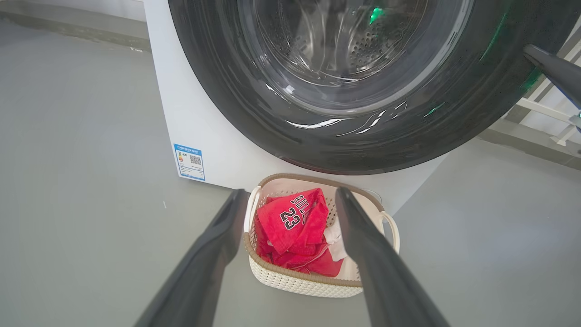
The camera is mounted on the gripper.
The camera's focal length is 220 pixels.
Q: Depth to pixel 368,47, please. (in meters) Answer in JSON.
A: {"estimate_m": 0.376}
Q: What's the distance between pixel 323,141 and pixel 279,42 (meters)? Answer in JSON.
A: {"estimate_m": 0.198}
Q: Estimate, in the real 3D scene, the distance from pixel 146,51 to pixel 368,47. (in meters) Answer in JSON.
A: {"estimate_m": 1.215}
Q: What depth would a depth sensor at the camera report for pixel 146,51 (meters)? Answer in JSON.
A: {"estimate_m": 1.135}
Q: Please tell me the depth of pixel 323,141 as seen from the camera. (in meters) Answer in JSON.
A: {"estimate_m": 0.418}
Q: Distance of pixel 472,298 from the lens (meters)? Answer in JSON.
A: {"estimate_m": 0.527}
